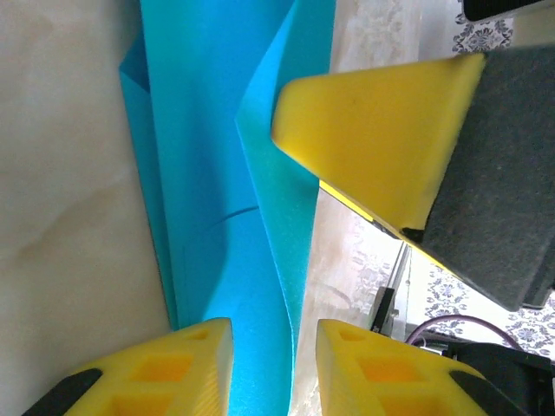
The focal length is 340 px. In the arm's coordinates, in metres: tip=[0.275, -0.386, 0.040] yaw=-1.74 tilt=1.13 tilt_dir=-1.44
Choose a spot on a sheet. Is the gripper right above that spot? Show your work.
Sheet: at (209, 173)
Where the gripper would land: (243, 326)
Error right in the picture ≈ -0.011 m
Error up in the picture ≈ 0.044 m
Picture right, in the arm's axes = (cos(yaw), sin(yaw)) = (cos(-1.74), sin(-1.74)) = (-0.168, -0.986)
Picture up, in the arm's axes = (-sin(yaw), cos(yaw)) = (0.986, -0.168)
Move = error right × picture right + error up × picture up = -0.011 × (-0.168, -0.986) + 0.044 × (0.986, -0.168) = (0.045, 0.003) m
Goal = tip + move = (0.275, -0.386) + (0.045, 0.003) = (0.320, -0.383) m
Length of the move = √(0.045² + 0.003²) = 0.045 m
Lined up (within 0.02 m)? 0.045 ≥ 0.02, so no
